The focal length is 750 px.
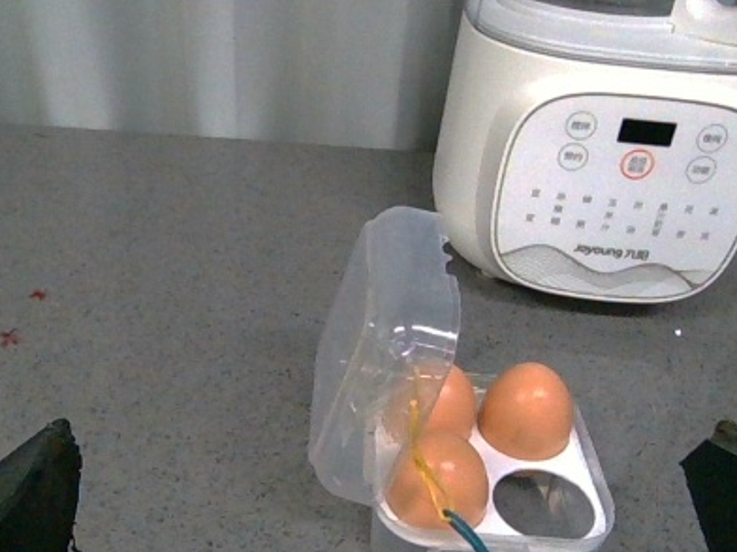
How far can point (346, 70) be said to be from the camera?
0.688 meters

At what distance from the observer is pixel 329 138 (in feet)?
2.356

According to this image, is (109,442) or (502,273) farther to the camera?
(502,273)

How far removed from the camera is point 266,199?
636 millimetres

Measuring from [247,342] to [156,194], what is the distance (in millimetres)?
233

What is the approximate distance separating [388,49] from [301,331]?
1.063ft

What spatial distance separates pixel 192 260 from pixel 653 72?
1.046 feet

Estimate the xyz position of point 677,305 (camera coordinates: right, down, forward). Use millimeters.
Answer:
(218, 21, 545)

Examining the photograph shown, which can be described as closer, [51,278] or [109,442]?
[109,442]

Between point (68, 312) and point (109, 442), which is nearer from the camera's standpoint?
point (109, 442)

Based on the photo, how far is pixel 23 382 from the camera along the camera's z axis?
398mm

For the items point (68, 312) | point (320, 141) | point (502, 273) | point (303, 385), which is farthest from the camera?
point (320, 141)

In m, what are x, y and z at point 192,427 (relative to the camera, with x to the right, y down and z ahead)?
(-0.091, 0.078, 0.382)

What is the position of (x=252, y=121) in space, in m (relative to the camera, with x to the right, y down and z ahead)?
(-0.111, -0.147, 0.711)

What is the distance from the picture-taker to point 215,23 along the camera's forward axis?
26.35 inches

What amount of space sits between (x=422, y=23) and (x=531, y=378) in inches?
16.63

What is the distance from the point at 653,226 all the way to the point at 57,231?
1.361 feet

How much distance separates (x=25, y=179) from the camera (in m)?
0.631

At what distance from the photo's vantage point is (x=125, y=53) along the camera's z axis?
2.237ft

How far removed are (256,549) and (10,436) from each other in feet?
0.469

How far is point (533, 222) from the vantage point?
1.533ft

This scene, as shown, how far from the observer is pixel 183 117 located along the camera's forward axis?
71.1 cm

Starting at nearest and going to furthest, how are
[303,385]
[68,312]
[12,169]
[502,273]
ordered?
[303,385] → [68,312] → [502,273] → [12,169]
